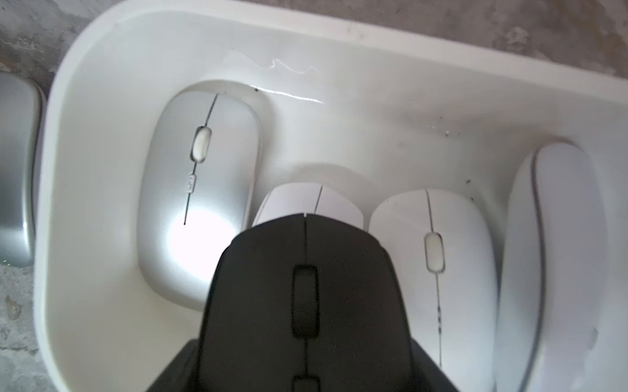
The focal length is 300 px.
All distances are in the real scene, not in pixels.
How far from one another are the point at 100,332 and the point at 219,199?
80 mm

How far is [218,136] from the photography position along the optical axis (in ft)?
0.474

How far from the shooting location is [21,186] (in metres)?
0.159

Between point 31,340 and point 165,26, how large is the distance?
0.231m

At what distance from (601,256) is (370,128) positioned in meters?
0.103

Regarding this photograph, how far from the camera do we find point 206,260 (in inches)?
6.10

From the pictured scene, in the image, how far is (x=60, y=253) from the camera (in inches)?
4.76

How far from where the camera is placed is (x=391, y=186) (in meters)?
0.155

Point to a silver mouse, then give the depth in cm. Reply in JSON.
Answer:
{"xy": [200, 190], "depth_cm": 14.7}

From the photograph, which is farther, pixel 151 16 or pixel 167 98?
pixel 167 98

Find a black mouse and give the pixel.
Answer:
[305,289]

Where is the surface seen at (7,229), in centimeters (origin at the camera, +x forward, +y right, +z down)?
(17.0, -17.7, 1.8)

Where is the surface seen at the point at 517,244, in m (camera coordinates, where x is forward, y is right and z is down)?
(0.129, 0.083, 0.018)

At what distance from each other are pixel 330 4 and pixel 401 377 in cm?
15.0

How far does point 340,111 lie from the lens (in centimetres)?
14.9

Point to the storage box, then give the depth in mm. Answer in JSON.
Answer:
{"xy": [44, 214], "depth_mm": 113}

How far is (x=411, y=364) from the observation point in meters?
0.079

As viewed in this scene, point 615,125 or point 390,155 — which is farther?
point 390,155

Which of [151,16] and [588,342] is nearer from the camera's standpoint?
[151,16]

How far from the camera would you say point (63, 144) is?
110mm
